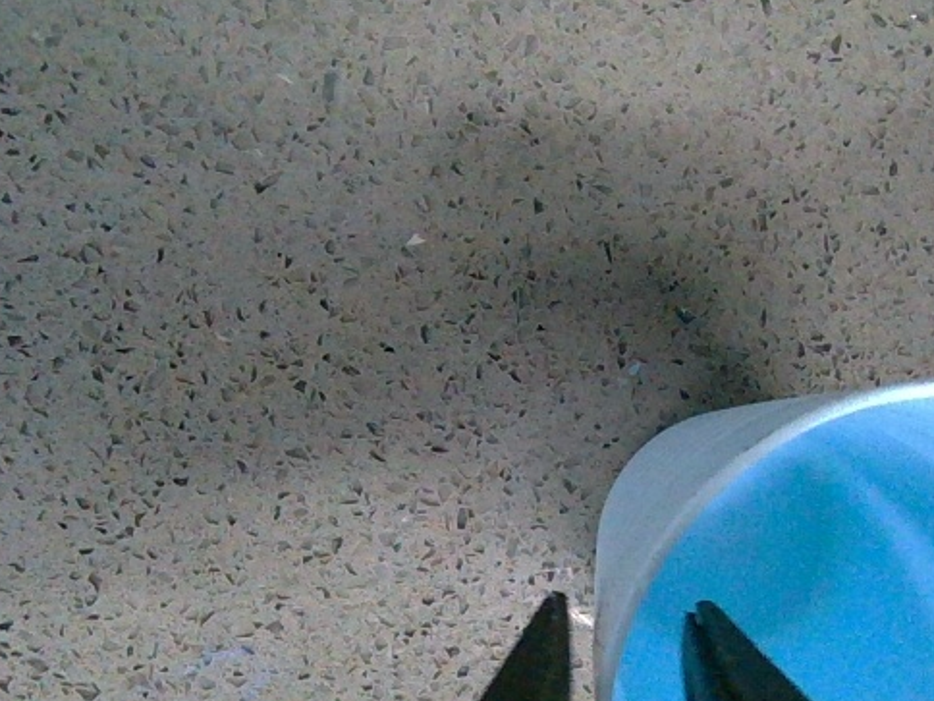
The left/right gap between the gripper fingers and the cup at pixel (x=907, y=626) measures 0.056 m right.
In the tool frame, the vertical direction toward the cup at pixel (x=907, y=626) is down.
